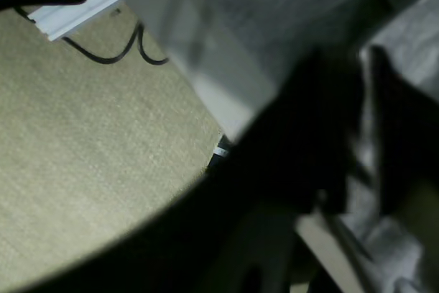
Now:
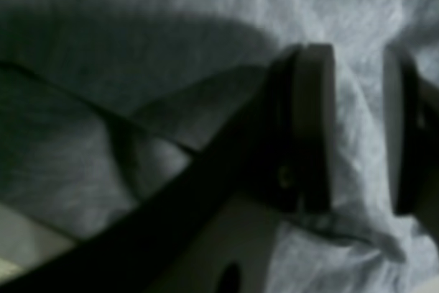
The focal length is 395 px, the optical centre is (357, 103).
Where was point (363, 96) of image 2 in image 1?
out of view
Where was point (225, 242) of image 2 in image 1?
on the gripper
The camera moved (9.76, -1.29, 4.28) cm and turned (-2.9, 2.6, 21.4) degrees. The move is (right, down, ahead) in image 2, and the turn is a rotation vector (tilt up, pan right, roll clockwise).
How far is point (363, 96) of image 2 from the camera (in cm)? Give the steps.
Match in image 1: out of view, so can't triangulate
Estimated depth ≈ 15.7 cm
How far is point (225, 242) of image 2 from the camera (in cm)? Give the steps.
Match in image 1: it moves with the camera, so can't triangulate
Estimated depth ≈ 6.8 cm
